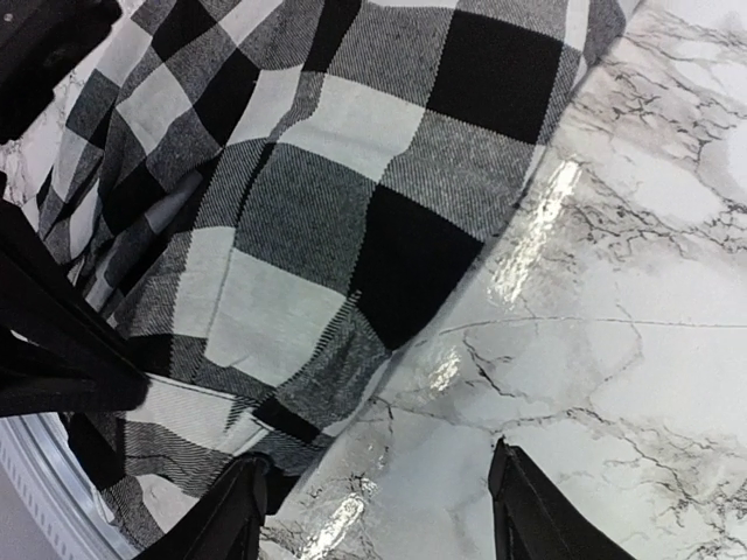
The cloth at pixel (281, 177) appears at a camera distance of five inches.
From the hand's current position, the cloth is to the left.
